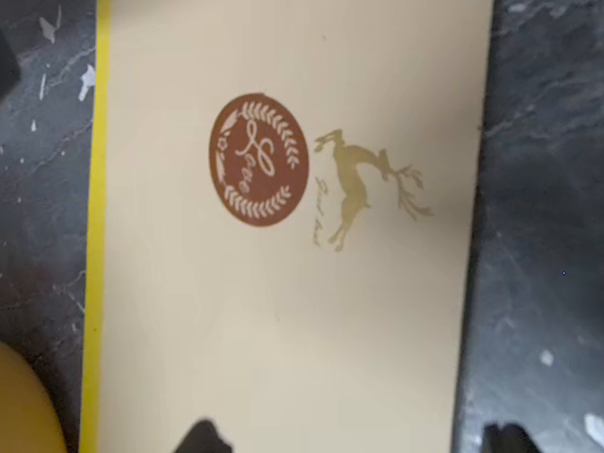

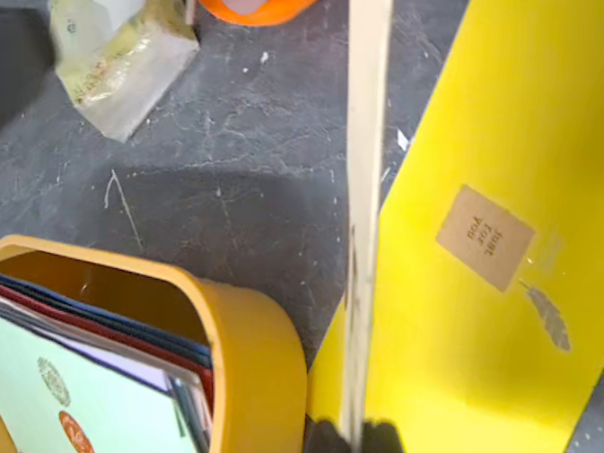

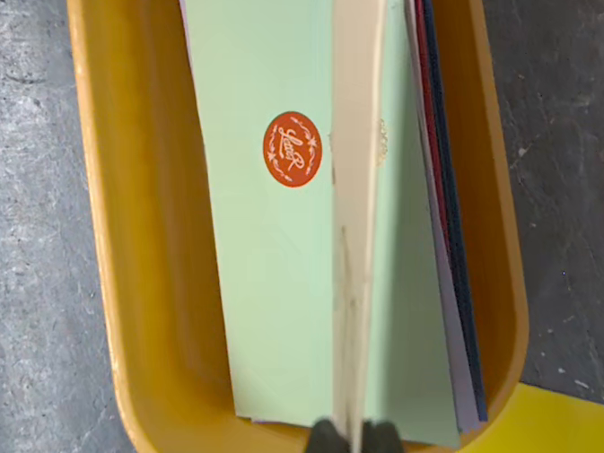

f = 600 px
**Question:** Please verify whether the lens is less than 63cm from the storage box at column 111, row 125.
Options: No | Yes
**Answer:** Yes

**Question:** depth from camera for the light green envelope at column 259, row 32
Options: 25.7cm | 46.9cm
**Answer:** 25.7cm

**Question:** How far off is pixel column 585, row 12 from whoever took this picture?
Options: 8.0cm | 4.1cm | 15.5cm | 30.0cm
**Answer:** 30.0cm

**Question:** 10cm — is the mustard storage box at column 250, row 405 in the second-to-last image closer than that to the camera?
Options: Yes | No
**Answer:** No

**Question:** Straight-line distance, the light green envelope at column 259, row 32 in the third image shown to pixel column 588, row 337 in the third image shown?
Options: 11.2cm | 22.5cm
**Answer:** 22.5cm

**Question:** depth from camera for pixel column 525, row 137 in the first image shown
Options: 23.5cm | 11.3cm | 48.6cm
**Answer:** 11.3cm

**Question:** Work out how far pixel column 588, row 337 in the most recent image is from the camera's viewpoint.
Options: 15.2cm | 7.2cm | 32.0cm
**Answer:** 32.0cm

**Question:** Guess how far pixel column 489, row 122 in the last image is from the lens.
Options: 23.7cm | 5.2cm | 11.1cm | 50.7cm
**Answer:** 23.7cm

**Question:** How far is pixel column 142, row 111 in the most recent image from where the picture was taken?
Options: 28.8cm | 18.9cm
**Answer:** 28.8cm

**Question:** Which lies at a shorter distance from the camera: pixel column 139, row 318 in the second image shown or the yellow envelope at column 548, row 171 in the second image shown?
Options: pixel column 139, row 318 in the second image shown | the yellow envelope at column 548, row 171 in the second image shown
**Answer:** the yellow envelope at column 548, row 171 in the second image shown

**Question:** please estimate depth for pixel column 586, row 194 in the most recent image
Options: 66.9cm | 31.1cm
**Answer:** 31.1cm

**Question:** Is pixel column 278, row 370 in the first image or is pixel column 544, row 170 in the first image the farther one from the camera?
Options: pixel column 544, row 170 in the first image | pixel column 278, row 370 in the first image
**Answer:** pixel column 278, row 370 in the first image

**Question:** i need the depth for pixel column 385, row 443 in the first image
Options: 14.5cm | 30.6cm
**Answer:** 14.5cm

